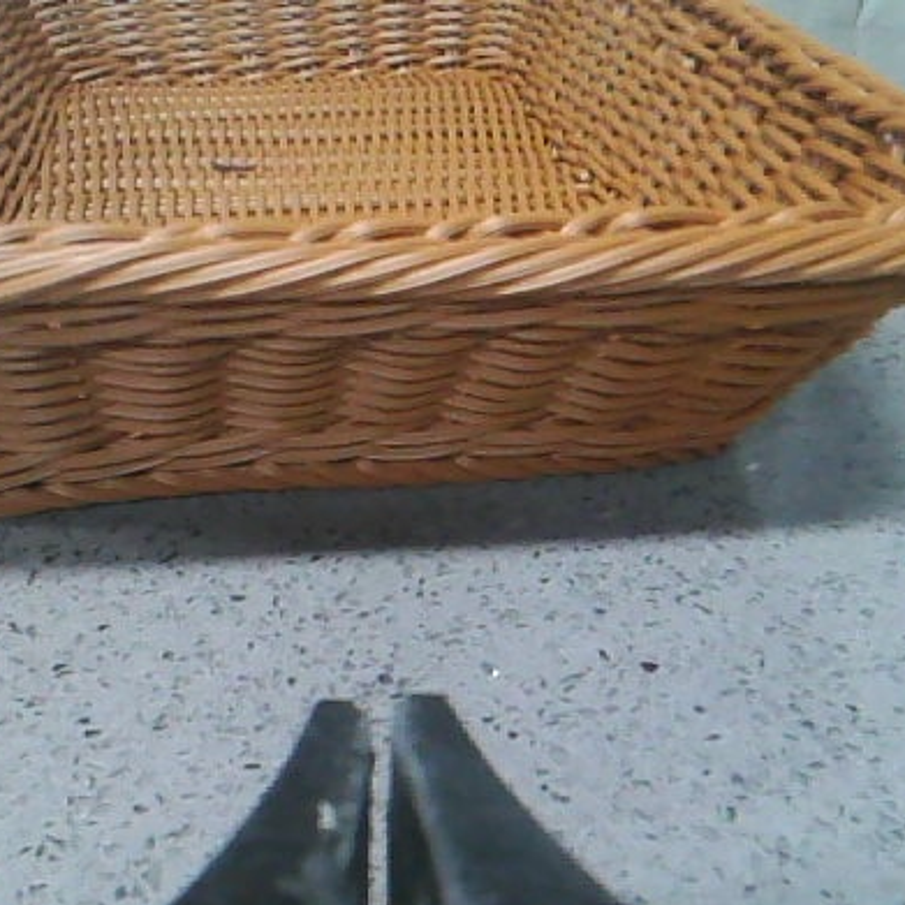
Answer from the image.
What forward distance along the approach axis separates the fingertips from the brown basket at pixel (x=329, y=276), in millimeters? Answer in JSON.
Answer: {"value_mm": 76}
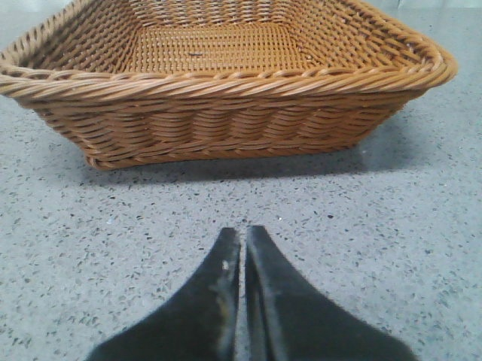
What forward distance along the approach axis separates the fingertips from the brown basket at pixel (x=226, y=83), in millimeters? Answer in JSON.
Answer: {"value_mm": 76}
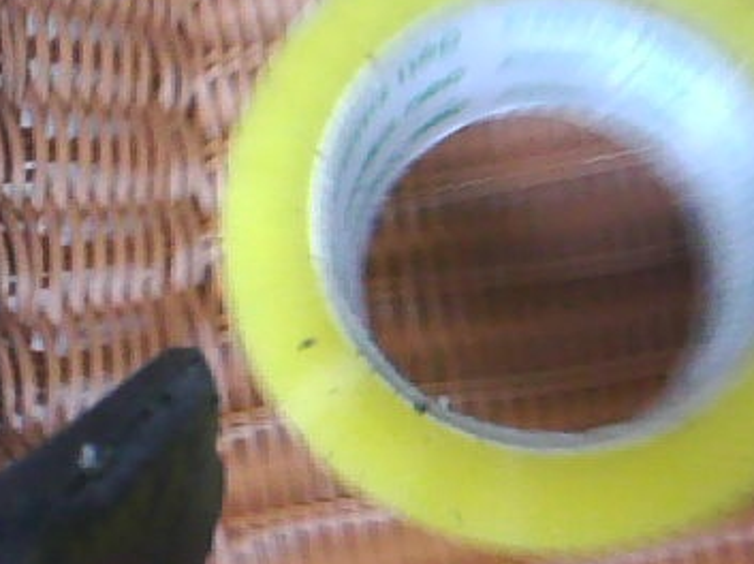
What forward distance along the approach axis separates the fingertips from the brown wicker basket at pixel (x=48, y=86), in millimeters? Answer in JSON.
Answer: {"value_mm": 119}
